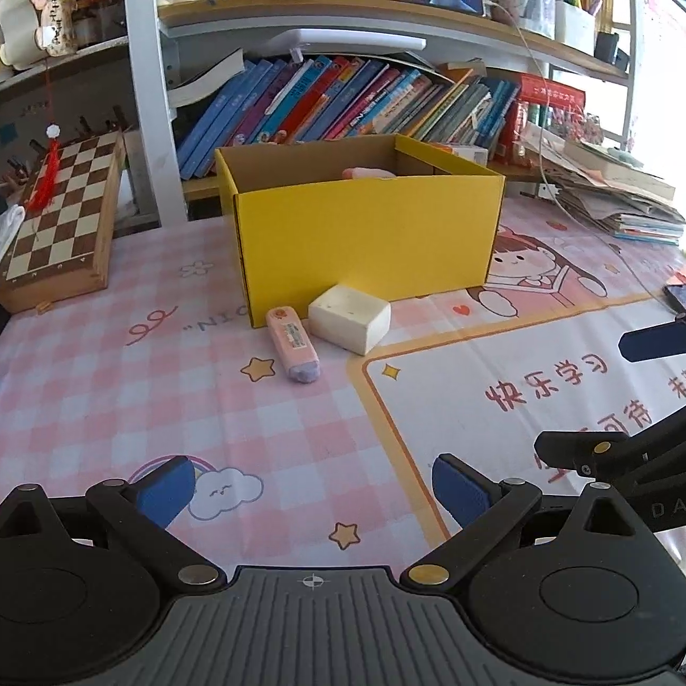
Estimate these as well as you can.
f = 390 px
Q: Which image direction, left or right, takes a centred tool toward the chessboard box @ (60, 221)?
A: Left.
Q: Pushing it toward the image centre, which direction does the chessboard box @ (60, 221) go: right or left?
A: Right.
